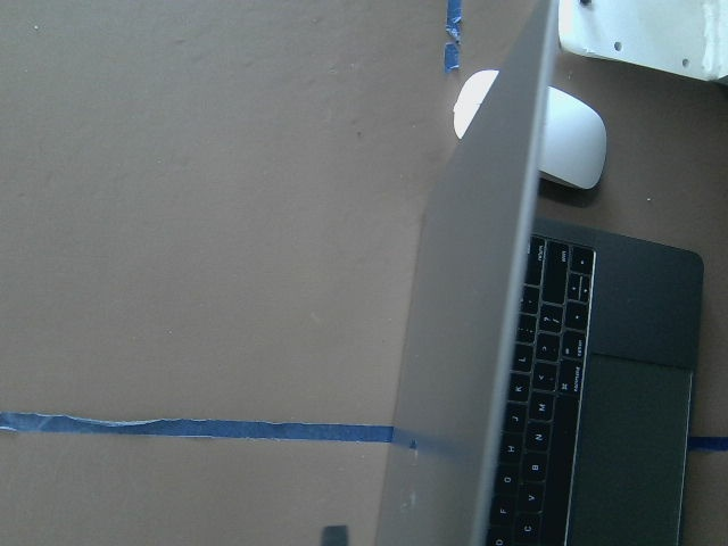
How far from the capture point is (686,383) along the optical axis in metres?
0.363

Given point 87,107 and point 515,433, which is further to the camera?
point 515,433

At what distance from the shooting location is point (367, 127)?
33.4 cm

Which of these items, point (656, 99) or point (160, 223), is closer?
point (160, 223)

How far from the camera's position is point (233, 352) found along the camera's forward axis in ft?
0.993

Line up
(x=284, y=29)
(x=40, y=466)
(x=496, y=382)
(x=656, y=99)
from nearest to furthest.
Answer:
1. (x=496, y=382)
2. (x=40, y=466)
3. (x=284, y=29)
4. (x=656, y=99)

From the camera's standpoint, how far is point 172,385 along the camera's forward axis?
29.3cm

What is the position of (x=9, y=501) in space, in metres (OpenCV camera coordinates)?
(-0.182, 0.116, 0.269)

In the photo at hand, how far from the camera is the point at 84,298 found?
0.938ft

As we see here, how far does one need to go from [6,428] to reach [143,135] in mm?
172

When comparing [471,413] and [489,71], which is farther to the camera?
[489,71]

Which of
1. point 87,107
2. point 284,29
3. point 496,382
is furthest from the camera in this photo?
point 284,29

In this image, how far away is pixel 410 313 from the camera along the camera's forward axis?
1.069 feet

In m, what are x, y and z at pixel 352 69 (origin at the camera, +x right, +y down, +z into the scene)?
(-0.008, -0.130, 0.335)

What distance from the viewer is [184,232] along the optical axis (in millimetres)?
302

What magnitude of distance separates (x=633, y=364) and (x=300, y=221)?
240 millimetres

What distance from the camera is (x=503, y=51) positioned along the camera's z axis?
1.188 ft

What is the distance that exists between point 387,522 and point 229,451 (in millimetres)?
96

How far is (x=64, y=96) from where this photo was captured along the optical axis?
29.2 cm

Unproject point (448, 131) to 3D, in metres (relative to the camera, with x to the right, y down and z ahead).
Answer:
(0.055, -0.095, 0.347)

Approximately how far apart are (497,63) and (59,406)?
340 mm

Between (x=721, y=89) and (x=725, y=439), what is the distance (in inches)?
10.40

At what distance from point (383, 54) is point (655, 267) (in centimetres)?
23.6
